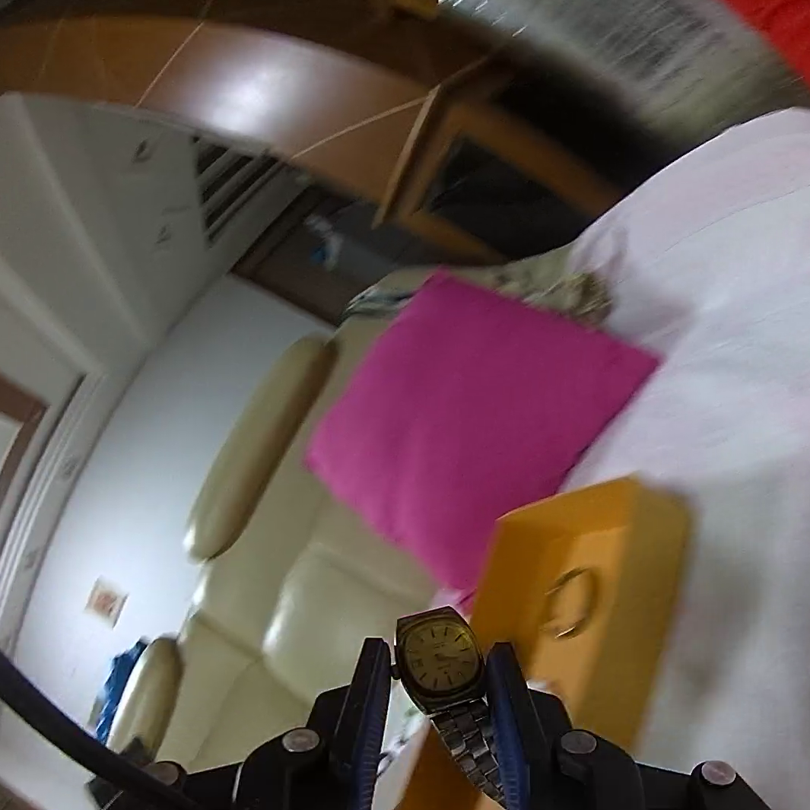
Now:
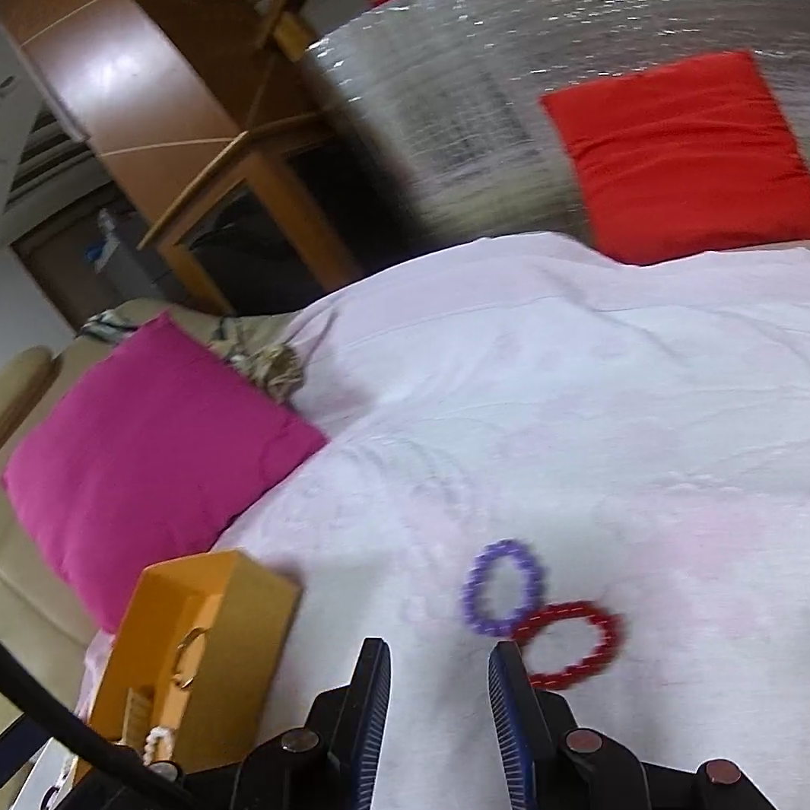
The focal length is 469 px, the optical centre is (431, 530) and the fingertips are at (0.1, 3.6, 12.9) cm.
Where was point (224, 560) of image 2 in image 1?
[605, 492]
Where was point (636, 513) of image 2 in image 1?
out of view
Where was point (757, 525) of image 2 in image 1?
out of view
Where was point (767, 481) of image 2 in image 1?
out of view
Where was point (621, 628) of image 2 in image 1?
out of view
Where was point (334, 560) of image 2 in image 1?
[719, 478]
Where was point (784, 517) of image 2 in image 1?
out of view
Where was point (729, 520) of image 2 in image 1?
out of view
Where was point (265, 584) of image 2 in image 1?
[662, 512]
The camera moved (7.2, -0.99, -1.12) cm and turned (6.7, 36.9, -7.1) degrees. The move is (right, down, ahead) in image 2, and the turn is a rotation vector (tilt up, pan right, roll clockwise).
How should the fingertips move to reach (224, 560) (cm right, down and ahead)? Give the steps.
Same point in image 1: (605, 492)
Lens distortion: too large to triangulate
Estimated depth ≈ 33.5 cm
Right of the camera ≈ -15.9 cm
Down from the camera ≈ 2.3 cm
From the fingertips = (right, down, depth) - fingertips = (-15.9, 2.3, 33.5) - (0.1, 3.6, 12.9) = (-16.0, -1.3, 20.6) cm
If I closed now, would that point be between the fingertips? no
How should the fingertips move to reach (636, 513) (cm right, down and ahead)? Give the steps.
Same point in image 1: out of view, so can't triangulate
Estimated depth ≈ 25.0 cm
Right of the camera ≈ 11.7 cm
Down from the camera ≈ -1.0 cm
From the fingertips = (right, down, depth) - fingertips = (11.7, -1.0, 25.0) - (0.1, 3.6, 12.9) = (11.6, -4.6, 12.1) cm
If I closed now, would that point be between the fingertips? no
